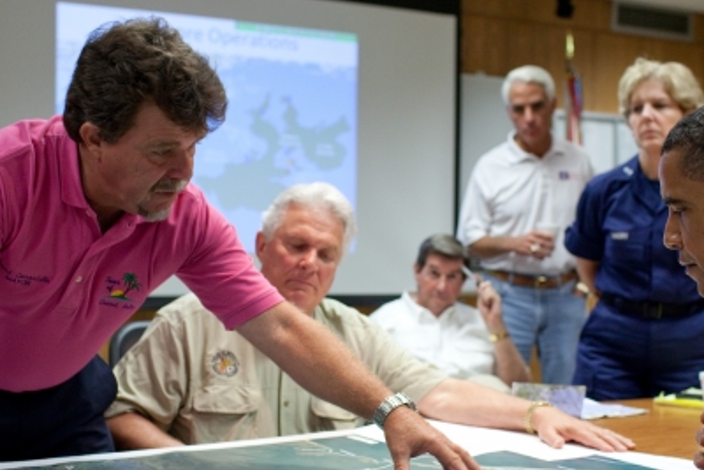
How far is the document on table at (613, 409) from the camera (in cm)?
241.2
